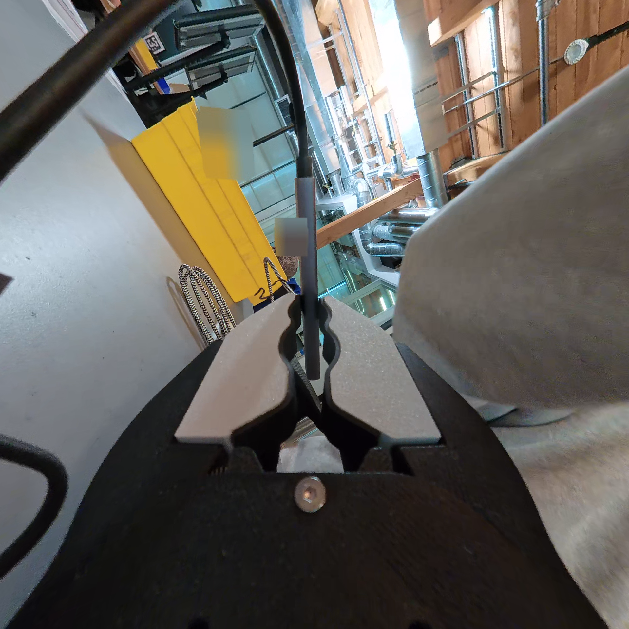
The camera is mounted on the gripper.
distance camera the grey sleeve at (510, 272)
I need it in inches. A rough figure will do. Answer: 4 in
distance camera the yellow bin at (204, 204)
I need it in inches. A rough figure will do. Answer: 16 in
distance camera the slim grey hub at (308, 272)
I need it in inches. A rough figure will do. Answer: 5 in
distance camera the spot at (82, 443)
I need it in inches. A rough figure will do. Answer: 3 in
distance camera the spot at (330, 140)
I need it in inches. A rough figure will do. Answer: 188 in
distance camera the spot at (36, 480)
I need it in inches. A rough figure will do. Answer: 3 in
